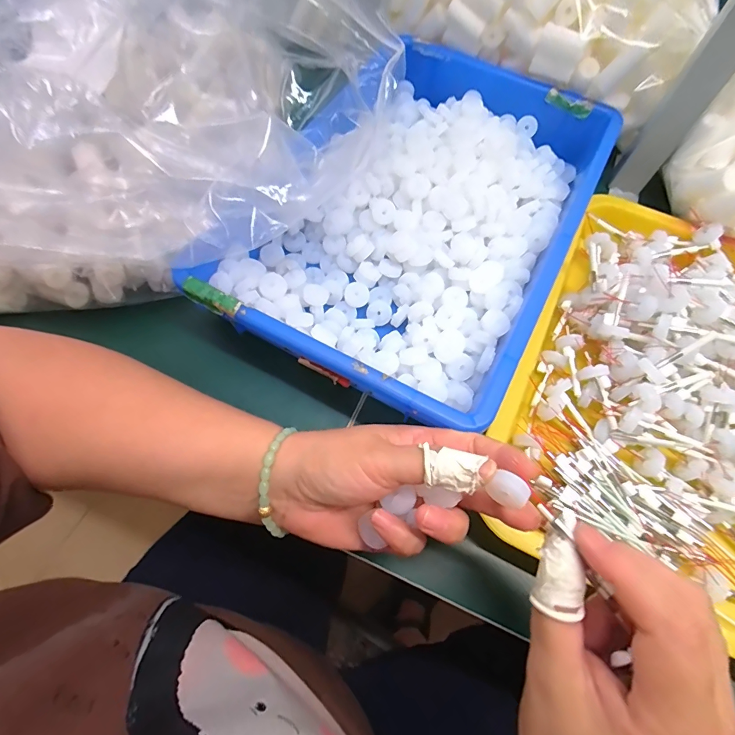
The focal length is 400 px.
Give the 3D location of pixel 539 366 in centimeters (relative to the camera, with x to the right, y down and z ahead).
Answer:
(13.7, -0.1, 32.2)

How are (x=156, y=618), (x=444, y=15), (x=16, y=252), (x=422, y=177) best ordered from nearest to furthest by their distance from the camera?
1. (x=156, y=618)
2. (x=16, y=252)
3. (x=422, y=177)
4. (x=444, y=15)

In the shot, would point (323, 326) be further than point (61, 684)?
Yes

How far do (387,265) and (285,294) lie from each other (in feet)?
0.31

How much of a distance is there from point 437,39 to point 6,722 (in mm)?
581

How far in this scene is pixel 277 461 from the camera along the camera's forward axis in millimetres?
228

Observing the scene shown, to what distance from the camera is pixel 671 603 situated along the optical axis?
14.8cm

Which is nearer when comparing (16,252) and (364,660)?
(16,252)

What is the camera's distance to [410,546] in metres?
0.22

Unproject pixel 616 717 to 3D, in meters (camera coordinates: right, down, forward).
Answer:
(0.095, 0.134, 0.154)

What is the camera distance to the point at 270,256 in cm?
35.4

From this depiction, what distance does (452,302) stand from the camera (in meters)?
0.32

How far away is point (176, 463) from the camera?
0.23 m

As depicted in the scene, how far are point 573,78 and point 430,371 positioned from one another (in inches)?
12.94

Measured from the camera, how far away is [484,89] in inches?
16.38

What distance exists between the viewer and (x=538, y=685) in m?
0.18

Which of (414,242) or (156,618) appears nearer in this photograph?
(156,618)

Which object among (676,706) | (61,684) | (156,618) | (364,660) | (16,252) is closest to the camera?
(676,706)

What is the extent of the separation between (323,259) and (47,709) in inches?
12.80

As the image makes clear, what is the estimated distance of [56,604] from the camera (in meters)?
0.22

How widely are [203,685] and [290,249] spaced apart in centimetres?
32.1

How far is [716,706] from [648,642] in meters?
0.03

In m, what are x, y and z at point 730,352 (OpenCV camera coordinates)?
(0.255, -0.010, 0.283)
